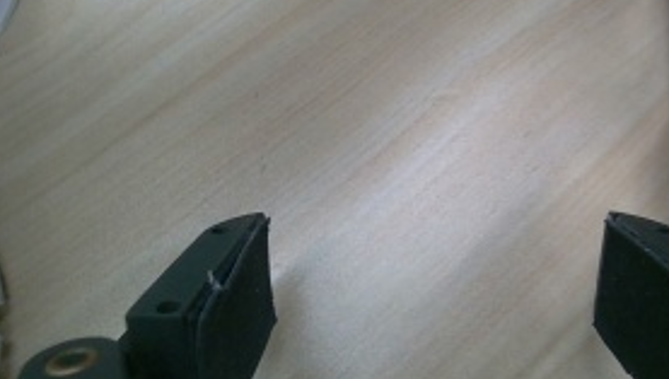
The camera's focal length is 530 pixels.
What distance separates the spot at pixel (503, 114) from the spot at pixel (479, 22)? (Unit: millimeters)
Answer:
approx 30 millimeters
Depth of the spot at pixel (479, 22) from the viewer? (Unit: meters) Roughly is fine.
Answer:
Looks like 0.15 meters.
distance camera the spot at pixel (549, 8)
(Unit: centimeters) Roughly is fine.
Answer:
It's about 15 centimeters away.
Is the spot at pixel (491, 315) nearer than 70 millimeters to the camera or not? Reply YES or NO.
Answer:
NO
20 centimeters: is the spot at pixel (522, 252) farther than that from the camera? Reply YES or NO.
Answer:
NO
